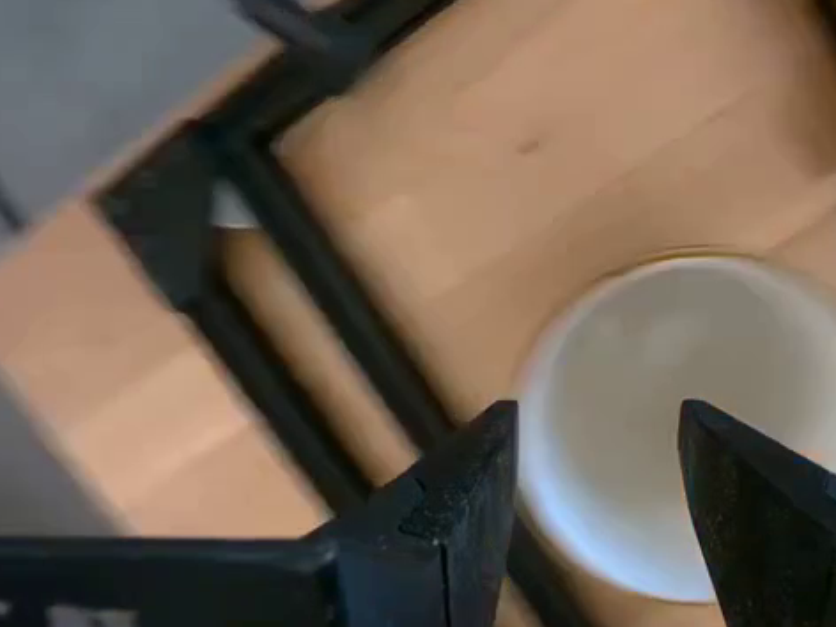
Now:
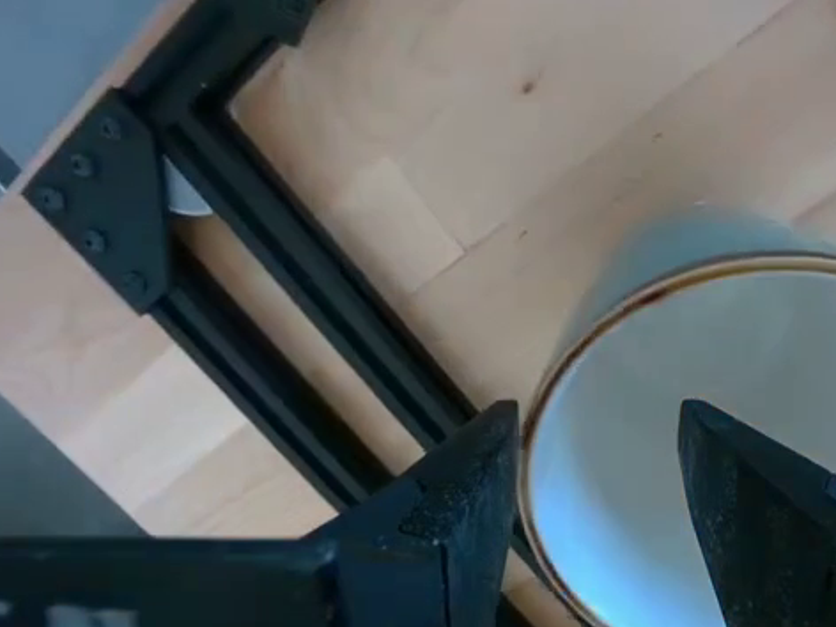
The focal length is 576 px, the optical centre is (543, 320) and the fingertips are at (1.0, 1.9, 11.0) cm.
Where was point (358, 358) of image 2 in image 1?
[359, 365]
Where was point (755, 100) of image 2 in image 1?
[709, 169]
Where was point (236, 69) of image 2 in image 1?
[289, 116]
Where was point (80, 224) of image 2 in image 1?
[137, 228]
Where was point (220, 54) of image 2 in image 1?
[279, 102]
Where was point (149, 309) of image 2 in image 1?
[180, 305]
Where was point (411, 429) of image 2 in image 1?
[401, 437]
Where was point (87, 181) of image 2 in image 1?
[150, 193]
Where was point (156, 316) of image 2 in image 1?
[183, 315]
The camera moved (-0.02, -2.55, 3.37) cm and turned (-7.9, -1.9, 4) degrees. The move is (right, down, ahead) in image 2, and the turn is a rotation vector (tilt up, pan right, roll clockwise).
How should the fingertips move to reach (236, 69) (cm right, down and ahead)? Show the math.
Same point in image 1: (289, 116)
Lens distortion: small
Corrected for the turn = (289, 116) rotated by (7.9, 1.9, -4) degrees = (280, 44)
Shift in x = 280 - 236 = 44 px
Pixels from centre = 280 - 543 = -263 px
Depth = (focal length × move right - pixels from centre × move ahead) / shift = (576 × (-0.02) - (-263) × 3.37) / 44 = (-11.52 - (-886.31)) / 44 = 874.79 / 44 = 19.9 cm
Right of the camera ≈ -10.8 cm
Down from the camera ≈ -8.8 cm
From the fingertips = (right, down, depth) - fingertips = (-10.8, -8.8, 19.9) - (1.0, 1.9, 11.0) = (-11.8, -10.7, 8.9) cm
Would the fingertips close on that exact spot? no
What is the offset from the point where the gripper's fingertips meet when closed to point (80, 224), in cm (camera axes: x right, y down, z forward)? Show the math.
Same point in image 1: (137, 228)
Lens distortion: small
Corrected for the turn = (137, 228) rotated by (7.9, 1.9, -4) degrees = (146, 176)
Shift in x = 146 - 80 = 66 px
Pixels from centre = 146 - 543 = -397 px
Depth = (focal length × move right - pixels from centre × move ahead) / shift = (576 × (-0.02) - (-397) × 3.37) / 66 = (-11.52 - (-1337.89)) / 66 = 1326.37 / 66 = 20.1 cm
Right of the camera ≈ -16.4 cm
Down from the camera ≈ -3.4 cm
From the fingertips = (right, down, depth) - fingertips = (-16.4, -3.4, 20.1) - (1.0, 1.9, 11.0) = (-17.4, -5.3, 9.1) cm
Would the fingertips close on that exact spot? no
